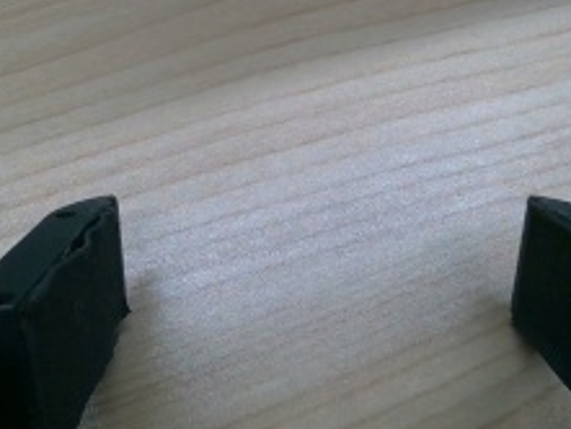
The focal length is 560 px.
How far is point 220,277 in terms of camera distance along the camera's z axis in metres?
0.108

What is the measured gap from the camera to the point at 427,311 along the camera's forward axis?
10.6cm

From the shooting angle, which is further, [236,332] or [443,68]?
[443,68]

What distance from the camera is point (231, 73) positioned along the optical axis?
0.132m

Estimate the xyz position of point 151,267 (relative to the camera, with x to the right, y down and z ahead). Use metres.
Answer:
(-0.026, 0.010, 0.108)

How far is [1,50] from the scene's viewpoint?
13.3 cm

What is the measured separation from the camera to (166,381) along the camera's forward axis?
0.098 m

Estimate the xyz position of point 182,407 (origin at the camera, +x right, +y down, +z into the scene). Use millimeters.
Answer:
(-18, 33, 96)

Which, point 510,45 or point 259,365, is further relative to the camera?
point 510,45

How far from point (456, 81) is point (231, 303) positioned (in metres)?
0.074

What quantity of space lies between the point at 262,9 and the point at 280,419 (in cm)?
9.9

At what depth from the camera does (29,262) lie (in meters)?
0.069

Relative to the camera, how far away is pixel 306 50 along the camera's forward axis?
0.135 m

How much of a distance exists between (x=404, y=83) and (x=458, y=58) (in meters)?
0.016

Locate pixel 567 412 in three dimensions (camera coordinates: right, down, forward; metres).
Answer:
(0.048, 0.034, 0.098)

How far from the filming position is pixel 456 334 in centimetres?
10.4

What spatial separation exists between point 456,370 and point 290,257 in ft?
0.118

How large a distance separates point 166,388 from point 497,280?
0.212 feet

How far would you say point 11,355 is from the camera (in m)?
0.061

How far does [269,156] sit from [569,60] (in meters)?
0.077

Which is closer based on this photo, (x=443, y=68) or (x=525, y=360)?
(x=525, y=360)
